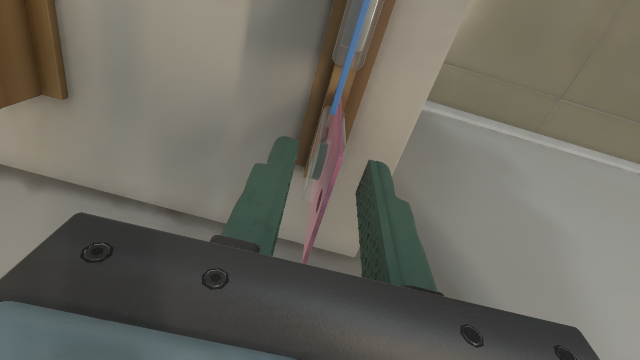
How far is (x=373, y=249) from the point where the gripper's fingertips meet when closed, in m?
0.055

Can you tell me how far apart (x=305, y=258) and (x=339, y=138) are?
65 mm

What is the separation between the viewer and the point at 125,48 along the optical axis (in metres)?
0.250

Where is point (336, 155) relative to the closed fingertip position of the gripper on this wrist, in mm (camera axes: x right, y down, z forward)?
(3, -5, -9)

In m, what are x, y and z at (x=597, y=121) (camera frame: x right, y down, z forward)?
(0.936, -0.197, 1.077)

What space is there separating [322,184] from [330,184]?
0.026 metres

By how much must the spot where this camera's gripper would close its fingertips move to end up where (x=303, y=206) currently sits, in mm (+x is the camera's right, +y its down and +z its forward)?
(-20, 32, 160)

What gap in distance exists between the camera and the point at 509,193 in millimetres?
641

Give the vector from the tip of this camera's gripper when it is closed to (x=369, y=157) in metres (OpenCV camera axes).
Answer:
(0.039, -0.014, 0.127)

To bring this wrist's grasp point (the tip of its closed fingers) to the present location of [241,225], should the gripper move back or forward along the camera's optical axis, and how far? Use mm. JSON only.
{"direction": "back", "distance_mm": 64}

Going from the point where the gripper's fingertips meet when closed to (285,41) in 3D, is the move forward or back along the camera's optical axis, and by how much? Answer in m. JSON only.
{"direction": "forward", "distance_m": 0.085}

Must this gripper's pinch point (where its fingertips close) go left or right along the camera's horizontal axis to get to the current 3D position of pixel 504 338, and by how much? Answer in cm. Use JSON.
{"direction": "right", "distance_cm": 3.3}

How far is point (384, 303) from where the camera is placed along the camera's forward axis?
0.063 m

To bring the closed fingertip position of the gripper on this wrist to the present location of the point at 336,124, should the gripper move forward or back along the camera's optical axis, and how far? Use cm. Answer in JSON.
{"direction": "forward", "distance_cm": 2.6}

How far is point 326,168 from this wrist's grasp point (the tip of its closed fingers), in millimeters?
18

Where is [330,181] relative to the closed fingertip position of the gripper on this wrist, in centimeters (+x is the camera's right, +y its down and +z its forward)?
(0.1, 0.7, -0.9)

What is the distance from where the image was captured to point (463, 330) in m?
0.063

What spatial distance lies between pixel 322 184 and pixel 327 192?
0.024 metres

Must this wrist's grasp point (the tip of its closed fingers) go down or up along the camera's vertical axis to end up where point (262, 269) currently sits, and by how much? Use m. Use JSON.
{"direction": "down", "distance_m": 0.024}

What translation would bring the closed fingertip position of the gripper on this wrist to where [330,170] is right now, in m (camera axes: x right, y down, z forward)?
(0.001, 0.002, -0.001)
